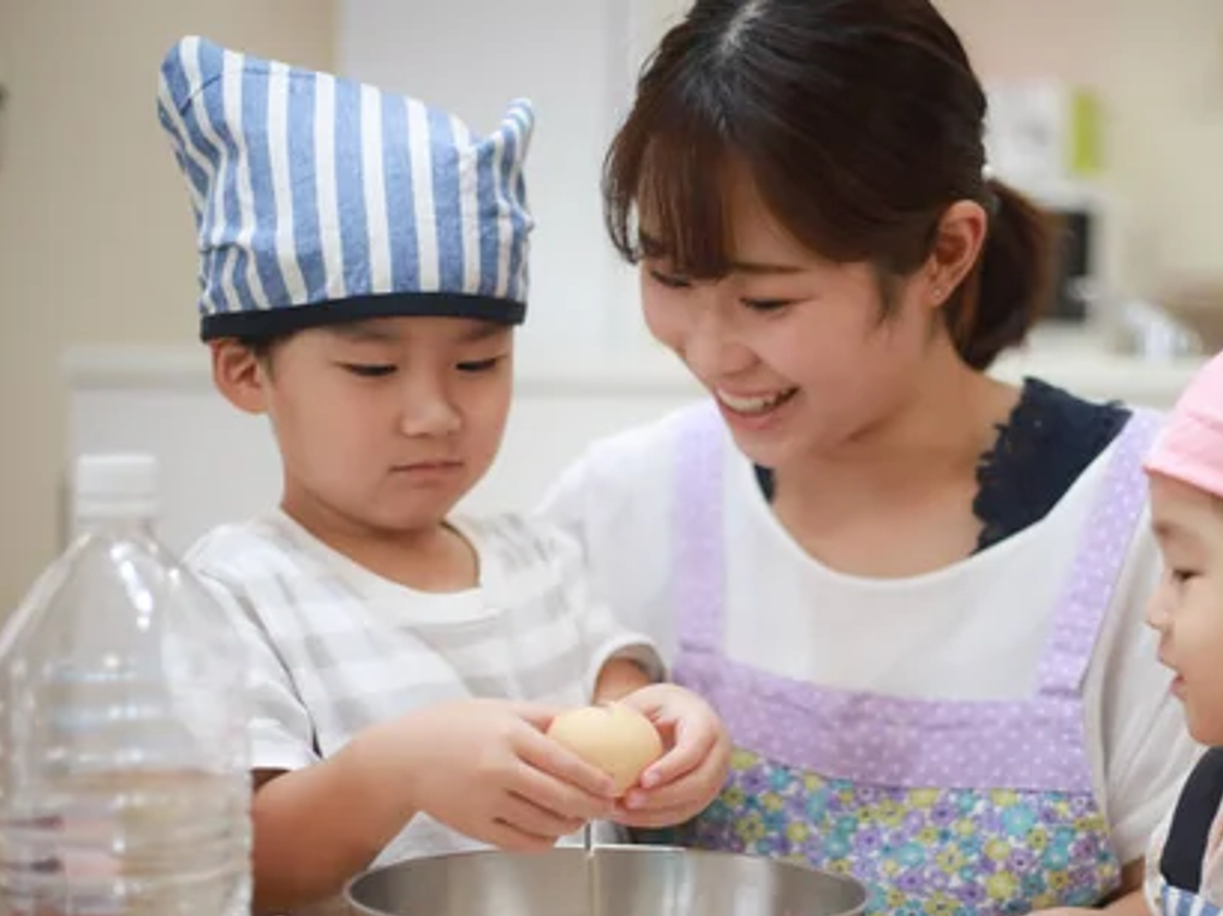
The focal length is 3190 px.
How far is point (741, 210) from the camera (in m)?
1.64
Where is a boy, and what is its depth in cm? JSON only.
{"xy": [374, 523], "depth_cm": 166.8}
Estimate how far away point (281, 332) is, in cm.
160.7
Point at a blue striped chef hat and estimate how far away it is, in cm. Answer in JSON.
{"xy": [341, 198], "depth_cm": 158.0}
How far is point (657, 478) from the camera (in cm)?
186.7
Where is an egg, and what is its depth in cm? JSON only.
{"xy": [610, 741], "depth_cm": 143.8}
